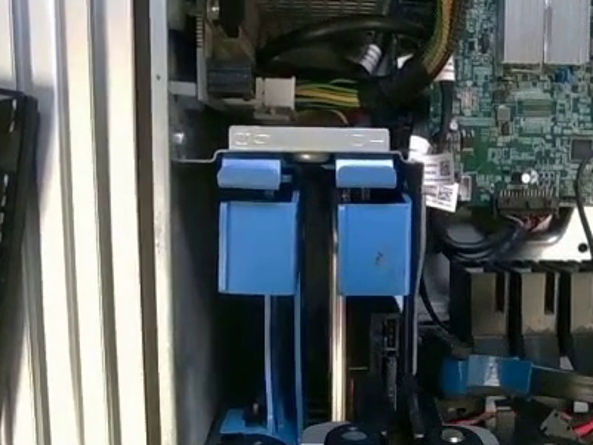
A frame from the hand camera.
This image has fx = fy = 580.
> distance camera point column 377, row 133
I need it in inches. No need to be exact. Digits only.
6
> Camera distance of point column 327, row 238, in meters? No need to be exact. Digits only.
0.19
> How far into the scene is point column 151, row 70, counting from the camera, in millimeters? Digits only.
148
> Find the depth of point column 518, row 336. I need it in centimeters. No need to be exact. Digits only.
23
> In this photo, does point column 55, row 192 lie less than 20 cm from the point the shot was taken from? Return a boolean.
false
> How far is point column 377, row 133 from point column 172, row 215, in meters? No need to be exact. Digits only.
0.06
